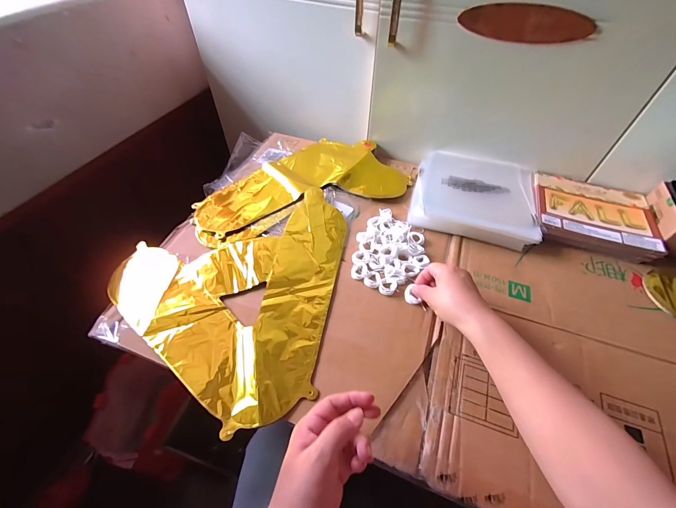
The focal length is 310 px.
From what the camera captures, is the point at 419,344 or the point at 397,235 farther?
the point at 397,235

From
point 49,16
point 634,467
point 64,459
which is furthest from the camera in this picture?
point 64,459

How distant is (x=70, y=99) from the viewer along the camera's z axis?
2.346 feet

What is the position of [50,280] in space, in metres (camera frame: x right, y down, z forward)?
(-0.730, 0.067, 0.784)

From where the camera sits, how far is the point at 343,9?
1.955 ft

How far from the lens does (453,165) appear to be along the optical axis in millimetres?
666

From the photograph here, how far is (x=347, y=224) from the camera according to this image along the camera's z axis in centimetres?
58.2

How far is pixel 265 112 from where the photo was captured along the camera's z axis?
82.9 cm

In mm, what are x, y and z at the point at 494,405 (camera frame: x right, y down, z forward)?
(197, 190, 389)

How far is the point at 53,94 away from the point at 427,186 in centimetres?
83.8

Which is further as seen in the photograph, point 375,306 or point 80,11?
point 80,11

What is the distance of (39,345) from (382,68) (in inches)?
40.80

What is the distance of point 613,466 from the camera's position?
247 mm

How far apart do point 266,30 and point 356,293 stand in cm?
62.1

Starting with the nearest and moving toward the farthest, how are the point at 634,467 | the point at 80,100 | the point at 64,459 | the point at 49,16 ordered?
the point at 634,467
the point at 49,16
the point at 80,100
the point at 64,459

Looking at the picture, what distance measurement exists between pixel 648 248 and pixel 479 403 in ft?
1.360

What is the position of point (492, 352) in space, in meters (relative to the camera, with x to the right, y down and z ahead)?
(0.168, 0.107, 0.336)

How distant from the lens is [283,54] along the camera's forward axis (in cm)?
70.7

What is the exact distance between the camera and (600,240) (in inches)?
20.98

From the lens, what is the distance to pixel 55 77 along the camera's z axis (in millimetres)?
674

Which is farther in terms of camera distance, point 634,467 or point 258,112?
point 258,112

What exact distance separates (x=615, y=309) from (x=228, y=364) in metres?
0.580

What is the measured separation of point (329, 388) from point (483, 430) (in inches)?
7.59
